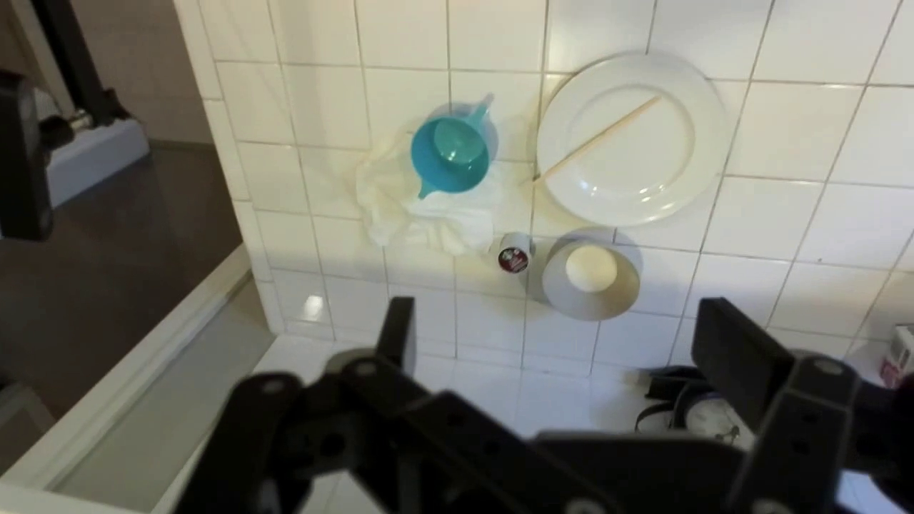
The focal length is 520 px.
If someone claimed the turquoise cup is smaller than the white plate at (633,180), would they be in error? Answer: no
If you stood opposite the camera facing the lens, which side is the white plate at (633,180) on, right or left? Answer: left
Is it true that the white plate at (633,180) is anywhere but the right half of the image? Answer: no
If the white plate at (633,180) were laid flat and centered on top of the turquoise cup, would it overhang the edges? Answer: yes
